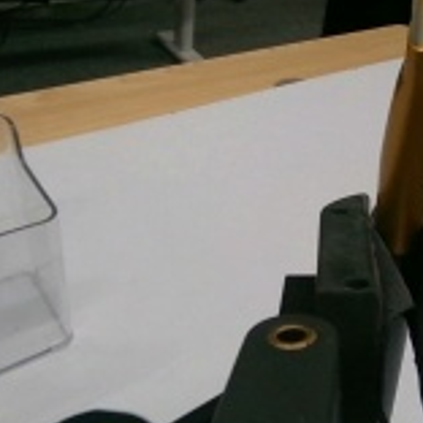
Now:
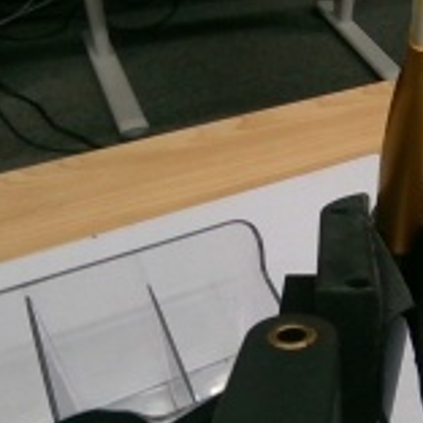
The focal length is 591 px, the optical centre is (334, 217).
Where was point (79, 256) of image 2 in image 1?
out of view
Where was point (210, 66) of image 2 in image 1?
hidden
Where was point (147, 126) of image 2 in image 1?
out of view
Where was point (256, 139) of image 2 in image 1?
[56, 109]
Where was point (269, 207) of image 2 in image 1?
[63, 157]
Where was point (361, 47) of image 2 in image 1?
hidden
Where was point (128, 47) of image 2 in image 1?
out of view
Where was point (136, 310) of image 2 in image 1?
out of view
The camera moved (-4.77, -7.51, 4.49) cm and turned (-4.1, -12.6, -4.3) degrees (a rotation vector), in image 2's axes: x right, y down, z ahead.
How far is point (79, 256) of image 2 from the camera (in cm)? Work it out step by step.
Same point in image 1: out of view, so can't triangulate
Estimated depth ≈ 34.1 cm
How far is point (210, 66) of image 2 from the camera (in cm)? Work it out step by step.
Same point in image 1: hidden, so can't triangulate
Estimated depth ≈ 166.5 cm
